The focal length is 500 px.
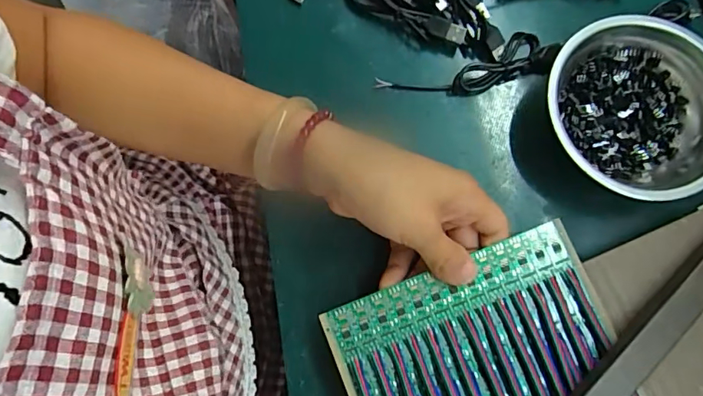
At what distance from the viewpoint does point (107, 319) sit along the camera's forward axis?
0.205m

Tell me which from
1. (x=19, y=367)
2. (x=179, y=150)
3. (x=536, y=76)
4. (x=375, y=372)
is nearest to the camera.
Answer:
(x=19, y=367)

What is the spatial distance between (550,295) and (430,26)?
0.675ft

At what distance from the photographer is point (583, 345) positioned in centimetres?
30.3

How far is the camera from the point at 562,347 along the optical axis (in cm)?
30.3

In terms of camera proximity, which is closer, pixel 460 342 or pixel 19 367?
pixel 19 367

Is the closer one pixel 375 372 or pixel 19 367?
pixel 19 367

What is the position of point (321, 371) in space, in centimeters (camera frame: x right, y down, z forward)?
(-2.0, 11.6, 33.1)

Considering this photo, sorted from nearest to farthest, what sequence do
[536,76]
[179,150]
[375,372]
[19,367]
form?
[19,367] → [375,372] → [179,150] → [536,76]

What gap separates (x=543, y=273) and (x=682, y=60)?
0.186 m

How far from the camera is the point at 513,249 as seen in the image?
315 millimetres

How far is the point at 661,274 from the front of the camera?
1.036 ft

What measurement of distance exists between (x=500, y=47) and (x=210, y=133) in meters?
0.218

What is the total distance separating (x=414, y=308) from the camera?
12.11 inches

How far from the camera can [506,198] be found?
1.169 ft

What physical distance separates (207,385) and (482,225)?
7.46 inches

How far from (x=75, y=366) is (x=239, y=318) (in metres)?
0.193

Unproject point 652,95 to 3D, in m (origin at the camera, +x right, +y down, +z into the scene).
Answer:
(0.218, -0.074, 0.359)

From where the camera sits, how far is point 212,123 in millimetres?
310

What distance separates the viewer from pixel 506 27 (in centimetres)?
37.8

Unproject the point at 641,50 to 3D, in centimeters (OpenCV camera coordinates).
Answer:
(20.9, -10.6, 35.7)

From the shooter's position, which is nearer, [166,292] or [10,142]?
[10,142]

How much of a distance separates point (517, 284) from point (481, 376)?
0.060 meters
